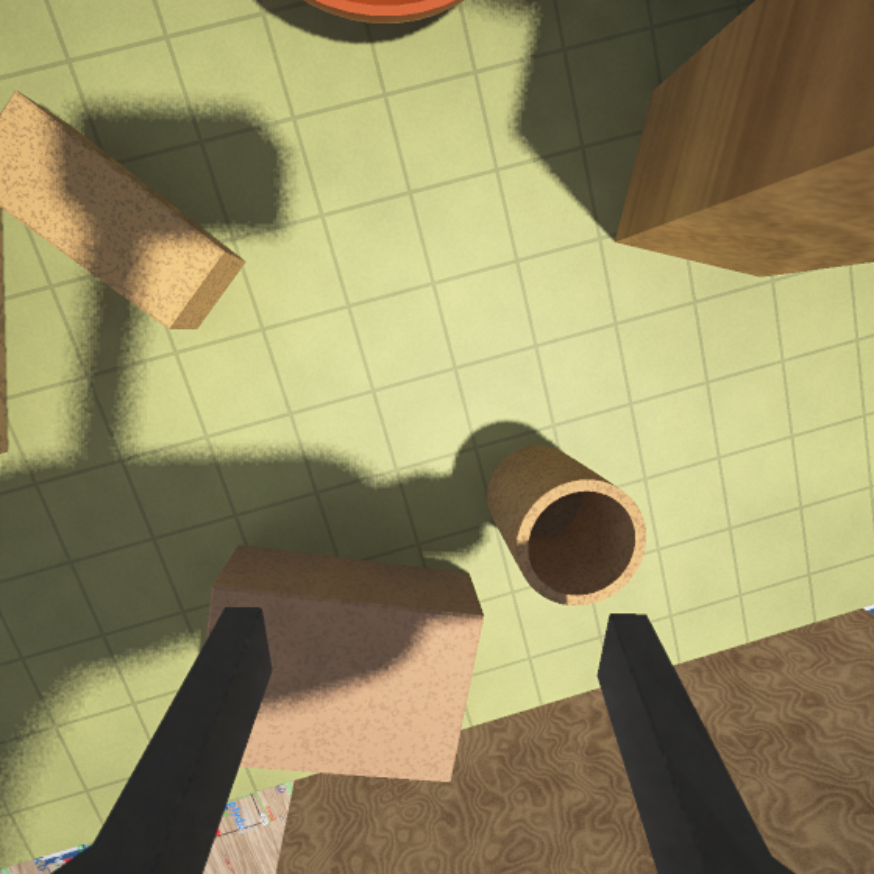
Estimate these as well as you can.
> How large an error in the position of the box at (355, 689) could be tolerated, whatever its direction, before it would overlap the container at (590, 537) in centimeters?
1.8
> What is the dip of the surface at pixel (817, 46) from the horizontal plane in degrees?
90
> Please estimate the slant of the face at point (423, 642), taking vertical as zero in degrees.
90
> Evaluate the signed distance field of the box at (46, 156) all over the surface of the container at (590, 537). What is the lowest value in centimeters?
10.0
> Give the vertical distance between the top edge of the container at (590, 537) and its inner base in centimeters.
3.9
